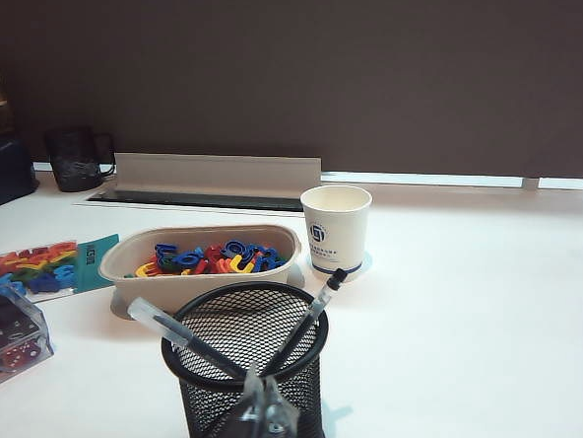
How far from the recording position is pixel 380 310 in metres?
0.418

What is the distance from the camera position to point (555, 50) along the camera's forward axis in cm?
58.6

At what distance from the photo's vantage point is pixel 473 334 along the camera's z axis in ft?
1.236

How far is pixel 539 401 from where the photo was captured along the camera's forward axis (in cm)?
30.8

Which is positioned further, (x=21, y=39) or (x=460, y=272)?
(x=21, y=39)

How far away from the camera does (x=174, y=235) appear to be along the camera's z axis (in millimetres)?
495

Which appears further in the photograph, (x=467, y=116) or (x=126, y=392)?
(x=467, y=116)

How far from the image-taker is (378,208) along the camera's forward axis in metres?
0.644

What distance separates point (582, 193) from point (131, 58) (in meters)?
0.730

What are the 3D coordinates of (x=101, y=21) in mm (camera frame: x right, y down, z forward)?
(-302, -315, 725)

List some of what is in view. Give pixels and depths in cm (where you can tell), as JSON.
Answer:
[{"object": "black wire-mesh cylindrical pen container", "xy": [244, 371]}, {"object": "beige pulp tray", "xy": [202, 261], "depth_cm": 46.2}, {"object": "white printed paper cup", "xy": [335, 229], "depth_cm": 43.3}, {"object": "white-capped pen", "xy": [177, 331], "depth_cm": 23.5}]

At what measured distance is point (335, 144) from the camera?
0.719 meters

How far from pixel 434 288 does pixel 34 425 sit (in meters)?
0.355

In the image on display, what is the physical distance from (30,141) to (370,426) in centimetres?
84.1

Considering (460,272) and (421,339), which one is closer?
(421,339)

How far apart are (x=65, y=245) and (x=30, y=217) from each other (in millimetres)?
174

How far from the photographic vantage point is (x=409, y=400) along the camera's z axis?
0.318m

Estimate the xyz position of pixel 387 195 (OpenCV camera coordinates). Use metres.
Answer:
(0.149, -0.036, 0.688)
